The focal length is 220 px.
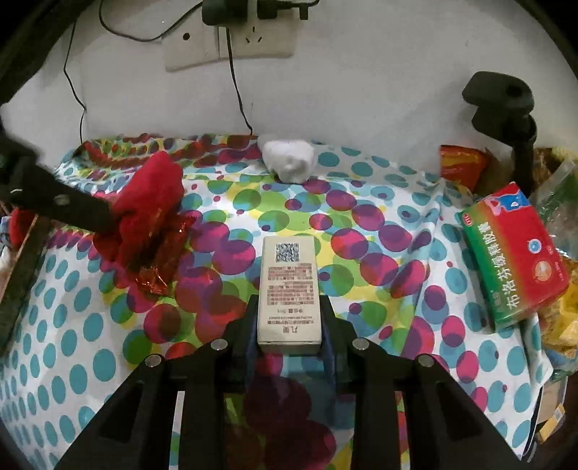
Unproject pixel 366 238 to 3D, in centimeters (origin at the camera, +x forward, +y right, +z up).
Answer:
(16.4, 6.0, 0.5)

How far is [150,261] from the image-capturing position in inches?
5.09

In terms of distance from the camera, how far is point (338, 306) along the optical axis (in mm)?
130

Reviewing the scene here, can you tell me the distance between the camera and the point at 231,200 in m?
0.191

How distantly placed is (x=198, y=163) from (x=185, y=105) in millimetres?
103

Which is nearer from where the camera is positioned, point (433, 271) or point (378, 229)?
point (433, 271)

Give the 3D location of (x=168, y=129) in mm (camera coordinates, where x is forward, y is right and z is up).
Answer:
(273, -185, 179)

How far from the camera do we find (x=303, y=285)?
0.106 meters

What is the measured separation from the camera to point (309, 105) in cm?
21.8

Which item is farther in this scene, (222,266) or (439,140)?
(439,140)

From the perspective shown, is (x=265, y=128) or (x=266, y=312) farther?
(x=265, y=128)

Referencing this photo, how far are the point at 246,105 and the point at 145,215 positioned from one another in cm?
19.6

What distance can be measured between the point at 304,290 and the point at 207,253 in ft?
0.282

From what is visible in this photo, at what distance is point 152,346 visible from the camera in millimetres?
110

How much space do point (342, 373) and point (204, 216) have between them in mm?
162

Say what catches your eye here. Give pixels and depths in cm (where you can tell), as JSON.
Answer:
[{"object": "white box", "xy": [289, 289], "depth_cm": 10.5}, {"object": "red-and-green carton", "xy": [513, 253]}, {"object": "dotted tablecloth", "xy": [361, 253], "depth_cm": 15.5}, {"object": "shiny red wrapper", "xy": [163, 264], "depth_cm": 13.1}, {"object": "white wad", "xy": [288, 160], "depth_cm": 18.2}]

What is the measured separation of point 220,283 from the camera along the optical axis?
0.461 feet

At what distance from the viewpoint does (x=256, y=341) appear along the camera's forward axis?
9.3 cm
